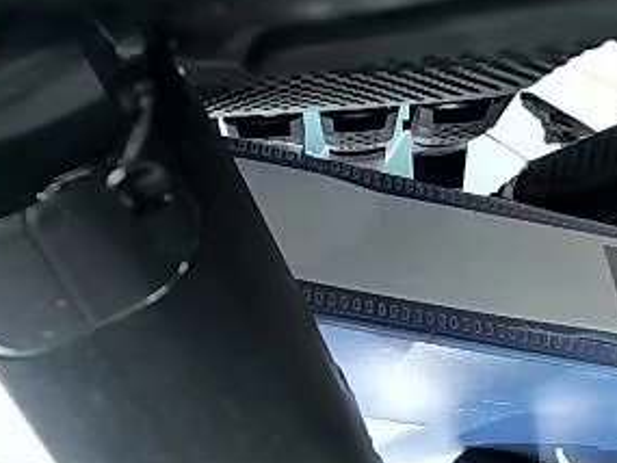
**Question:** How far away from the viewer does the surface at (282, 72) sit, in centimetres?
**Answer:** 7.1 centimetres

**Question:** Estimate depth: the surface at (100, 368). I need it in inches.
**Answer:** 2.4 inches

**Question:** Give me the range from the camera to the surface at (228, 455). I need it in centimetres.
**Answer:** 6.3 centimetres

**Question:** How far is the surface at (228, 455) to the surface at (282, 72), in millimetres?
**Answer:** 40 millimetres

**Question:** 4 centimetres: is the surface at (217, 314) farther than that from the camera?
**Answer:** Yes

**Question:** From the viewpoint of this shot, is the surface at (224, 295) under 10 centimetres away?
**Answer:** Yes

